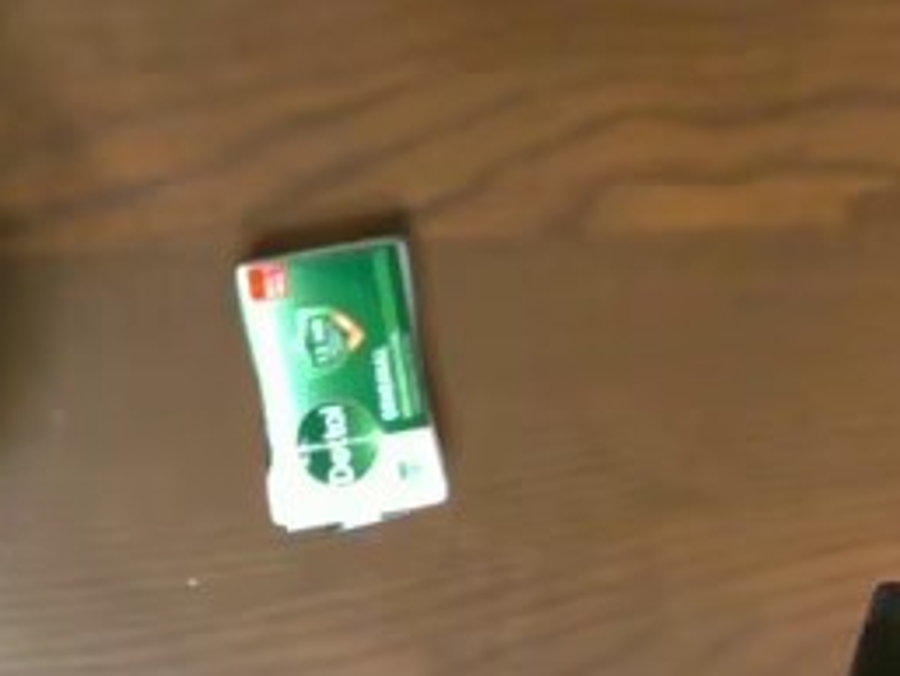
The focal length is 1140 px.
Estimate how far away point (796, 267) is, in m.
0.41
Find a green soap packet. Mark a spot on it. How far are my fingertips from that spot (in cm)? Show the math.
Where the fingertips would meet: pixel (284, 668), depth ≈ 9.5 cm
Green soap packet: pixel (355, 464), depth ≈ 36.2 cm
Ahead = object depth − fingertip depth = 36.2 − 9.5 = 26.7 cm
Right of the fingertips ≈ 2.2 cm
Down from the fingertips ≈ 3.3 cm
Straight-line distance = √(ahead² + right² + down²) = √(26.7² + 2.2² + 3.3²) = 27.0 cm
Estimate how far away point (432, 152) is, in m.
0.41
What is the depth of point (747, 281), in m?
0.41
